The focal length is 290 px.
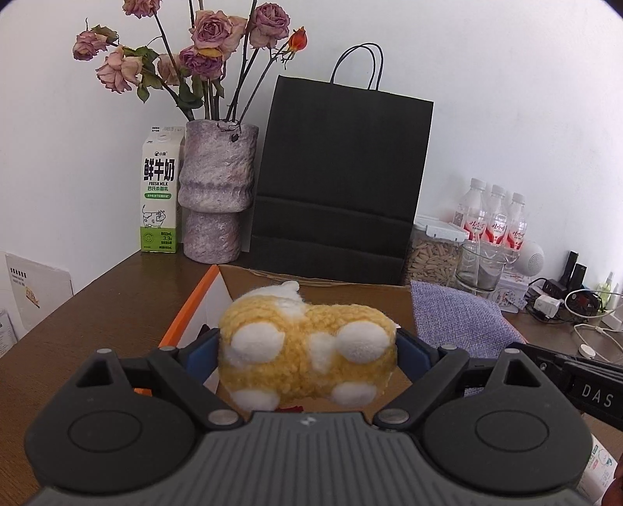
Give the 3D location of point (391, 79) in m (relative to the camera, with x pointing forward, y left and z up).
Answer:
(0.462, -0.158, 0.347)

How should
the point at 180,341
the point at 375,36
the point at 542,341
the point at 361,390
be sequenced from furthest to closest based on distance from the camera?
the point at 375,36 → the point at 542,341 → the point at 180,341 → the point at 361,390

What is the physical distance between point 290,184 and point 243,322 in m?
0.34

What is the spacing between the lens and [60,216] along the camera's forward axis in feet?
1.85

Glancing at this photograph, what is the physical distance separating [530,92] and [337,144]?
1.704ft

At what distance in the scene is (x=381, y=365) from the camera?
0.403 ft

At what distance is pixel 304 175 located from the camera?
43.1 cm

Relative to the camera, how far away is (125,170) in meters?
0.53

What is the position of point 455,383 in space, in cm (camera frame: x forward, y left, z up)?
(7.7, -4.6, -3.8)

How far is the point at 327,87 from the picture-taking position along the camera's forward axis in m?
0.40

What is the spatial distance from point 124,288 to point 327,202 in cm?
33.1

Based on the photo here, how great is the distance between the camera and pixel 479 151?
0.50 meters

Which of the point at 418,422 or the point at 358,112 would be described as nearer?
the point at 418,422

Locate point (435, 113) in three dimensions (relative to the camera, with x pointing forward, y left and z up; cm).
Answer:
(48.0, -24.8, 28.9)

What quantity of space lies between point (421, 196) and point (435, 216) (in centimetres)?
5.2

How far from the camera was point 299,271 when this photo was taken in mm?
475

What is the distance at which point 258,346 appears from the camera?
4.56 inches

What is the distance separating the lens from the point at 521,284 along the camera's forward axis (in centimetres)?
44.8

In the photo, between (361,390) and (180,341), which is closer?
(361,390)

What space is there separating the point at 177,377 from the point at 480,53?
719 mm

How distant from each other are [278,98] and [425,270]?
37.2cm

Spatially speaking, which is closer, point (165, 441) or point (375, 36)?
point (165, 441)

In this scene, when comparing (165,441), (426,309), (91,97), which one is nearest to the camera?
(165,441)
